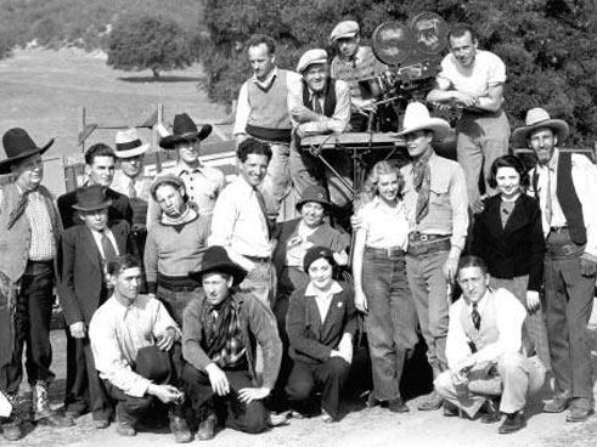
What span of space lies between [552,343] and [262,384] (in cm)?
191

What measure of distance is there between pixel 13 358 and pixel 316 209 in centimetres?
220

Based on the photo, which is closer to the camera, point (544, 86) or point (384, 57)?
point (384, 57)

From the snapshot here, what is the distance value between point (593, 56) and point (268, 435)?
1529 centimetres

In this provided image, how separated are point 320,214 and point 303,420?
1388 mm

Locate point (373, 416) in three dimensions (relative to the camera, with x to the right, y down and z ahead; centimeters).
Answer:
(49, 125, 675)

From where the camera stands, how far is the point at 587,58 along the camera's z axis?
19.7 m

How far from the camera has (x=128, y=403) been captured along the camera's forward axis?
6.32 m

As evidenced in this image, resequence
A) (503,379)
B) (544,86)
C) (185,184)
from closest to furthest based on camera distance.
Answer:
(503,379)
(185,184)
(544,86)

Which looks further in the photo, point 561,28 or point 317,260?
point 561,28

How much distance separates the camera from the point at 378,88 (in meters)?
8.15

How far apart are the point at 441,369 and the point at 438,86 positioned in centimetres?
222

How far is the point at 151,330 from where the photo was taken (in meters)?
6.51

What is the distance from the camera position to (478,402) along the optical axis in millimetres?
6439

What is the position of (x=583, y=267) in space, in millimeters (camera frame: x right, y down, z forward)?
(1783, 278, 6528)

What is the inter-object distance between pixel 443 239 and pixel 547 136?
3.11ft

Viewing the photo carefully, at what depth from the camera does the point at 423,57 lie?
7988 mm

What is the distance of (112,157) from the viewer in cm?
715

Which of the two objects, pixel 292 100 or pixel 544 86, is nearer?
pixel 292 100

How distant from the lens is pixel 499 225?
6.62 meters

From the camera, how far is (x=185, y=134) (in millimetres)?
7608

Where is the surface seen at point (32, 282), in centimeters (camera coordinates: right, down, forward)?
(-171, 38, 666)

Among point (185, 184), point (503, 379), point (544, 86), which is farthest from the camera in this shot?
point (544, 86)
